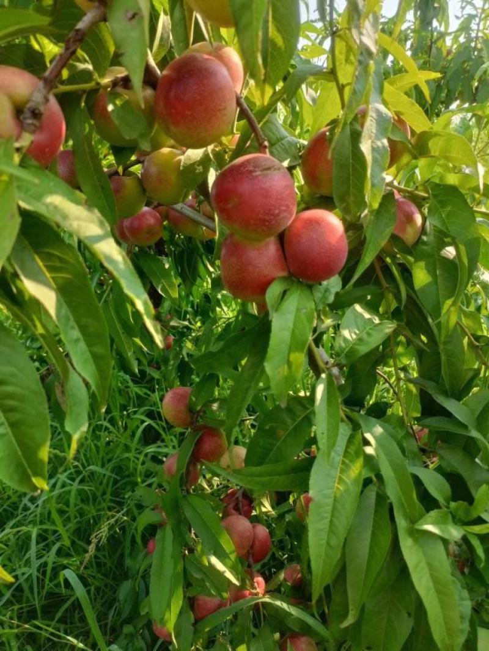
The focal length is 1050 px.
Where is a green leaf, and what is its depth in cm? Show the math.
Pixel: (65, 299)
Endpoints: (26, 218), (104, 403)
Apparent size = √((104 − 26)² + (403 − 218)²) = 201 px
Real size ≈ 12.5 cm
Depth = focal length × real size / apparent size = 1050 × 12.5 / 201 = 65.3 cm
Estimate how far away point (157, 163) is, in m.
0.884
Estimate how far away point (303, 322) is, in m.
0.766
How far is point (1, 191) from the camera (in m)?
0.582
